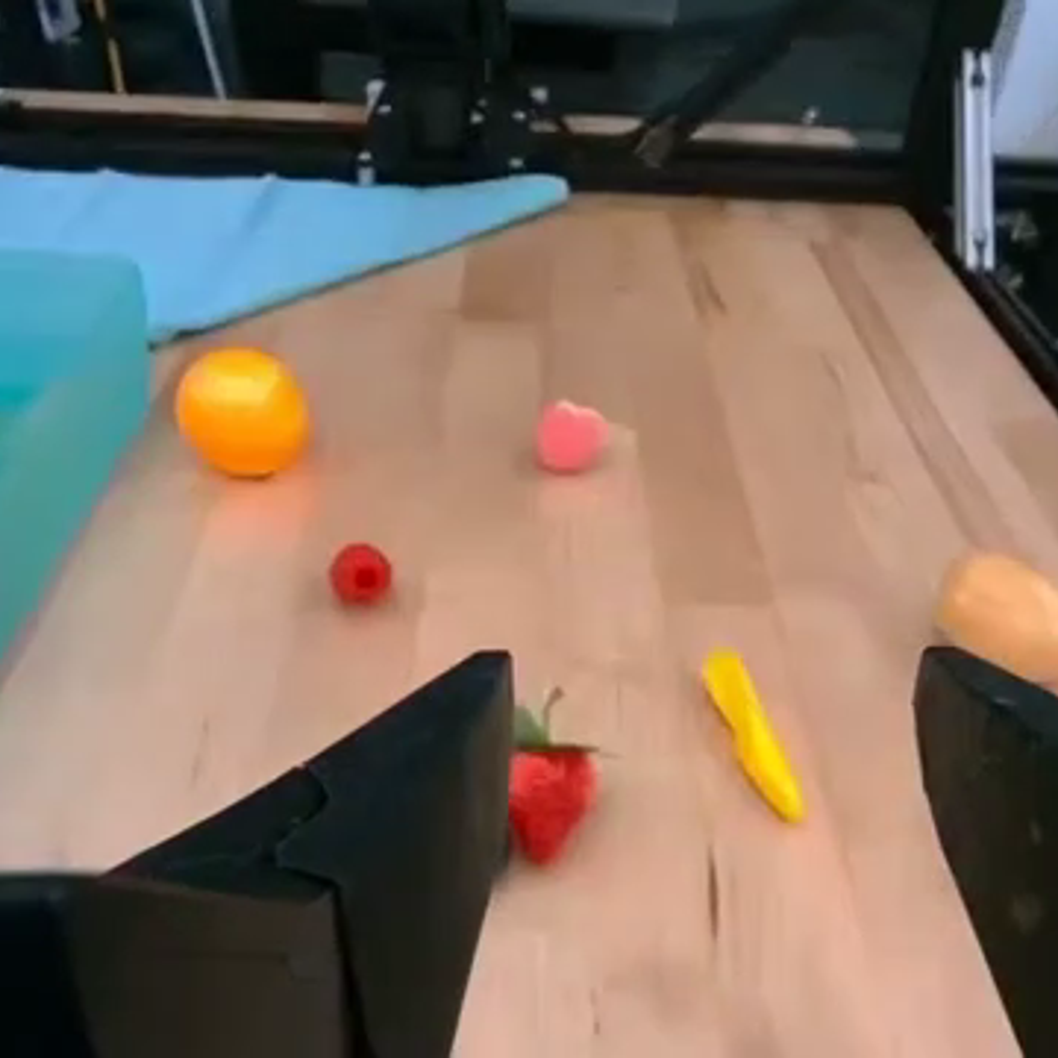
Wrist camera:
If this photo were rotated 90 degrees counterclockwise, would the orange ball-shaped fruit at pixel column 239, row 409 end up nearer the top or bottom?
bottom
If this photo were flipped upside down, would the small red fruit at pixel column 357, row 571 appear below the orange ball-shaped fruit at pixel column 239, row 409?
no
Trimming the image from the top edge downward, which of the small red fruit at pixel column 357, row 571 or the orange ball-shaped fruit at pixel column 239, row 409 stays visible longer?
the small red fruit
